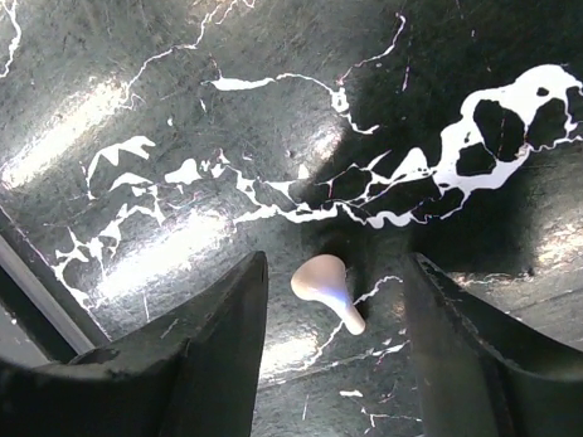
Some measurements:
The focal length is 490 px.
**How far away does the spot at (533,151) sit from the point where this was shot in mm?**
122

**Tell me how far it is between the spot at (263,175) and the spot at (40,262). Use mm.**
119

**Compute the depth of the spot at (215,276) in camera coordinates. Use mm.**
183

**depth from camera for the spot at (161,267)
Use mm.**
191

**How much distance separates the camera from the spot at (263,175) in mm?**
156

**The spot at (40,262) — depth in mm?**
218

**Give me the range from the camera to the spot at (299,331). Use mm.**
180

